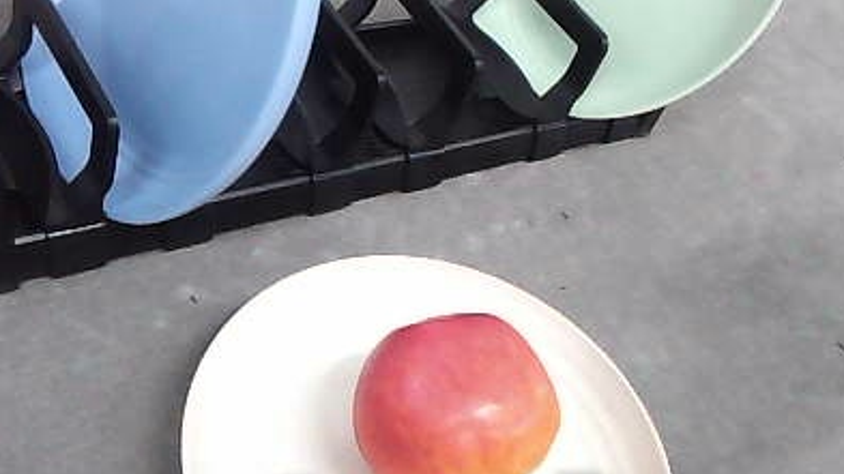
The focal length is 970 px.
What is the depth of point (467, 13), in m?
0.582
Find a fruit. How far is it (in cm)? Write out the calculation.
Position in the image: (456, 402)
Endpoints: (355, 395), (558, 430)
Size in the image = √((558 − 355)² + (430 − 395)²) = 206 px
True size ≈ 7.7 cm
Distance from the camera = focal length × true size ÷ size in the image = 970 × 7.7 ÷ 206 = 36.3 cm
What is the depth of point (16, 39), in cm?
44.1
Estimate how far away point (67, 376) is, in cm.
39.0
